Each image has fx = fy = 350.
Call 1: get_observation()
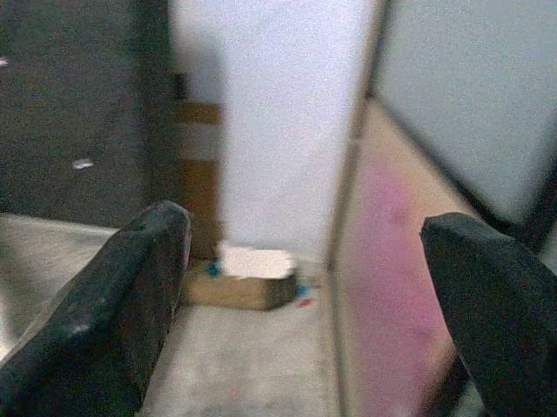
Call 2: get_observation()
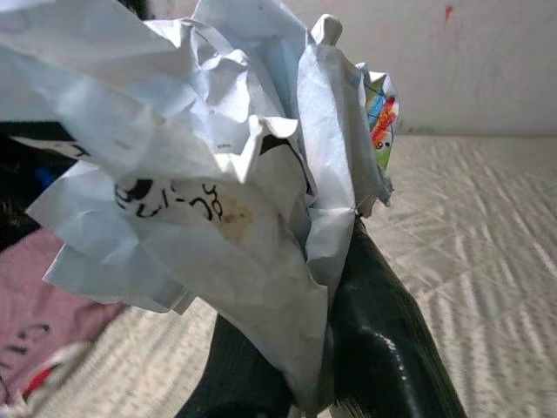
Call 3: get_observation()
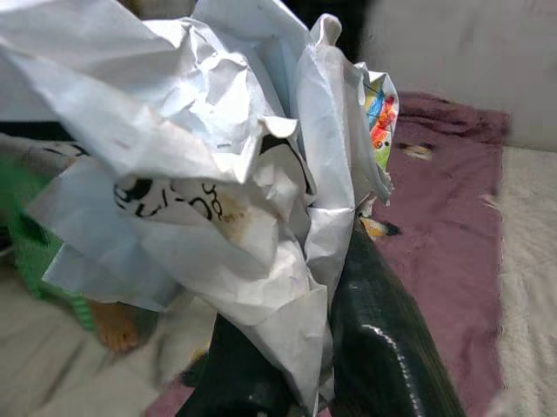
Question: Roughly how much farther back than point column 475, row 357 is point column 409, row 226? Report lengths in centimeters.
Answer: 27.9 centimeters

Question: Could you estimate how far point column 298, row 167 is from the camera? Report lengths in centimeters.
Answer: 6.1 centimeters

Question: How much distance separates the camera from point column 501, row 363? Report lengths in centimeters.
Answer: 50.1 centimeters

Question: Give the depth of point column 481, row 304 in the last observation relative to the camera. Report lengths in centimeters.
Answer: 56.7 centimeters

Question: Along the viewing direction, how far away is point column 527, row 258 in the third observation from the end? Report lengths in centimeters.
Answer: 7.0 centimeters

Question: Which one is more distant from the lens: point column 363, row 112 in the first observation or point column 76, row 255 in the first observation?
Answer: point column 363, row 112 in the first observation

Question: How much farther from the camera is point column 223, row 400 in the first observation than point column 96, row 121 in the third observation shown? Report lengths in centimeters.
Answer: 85.4 centimeters

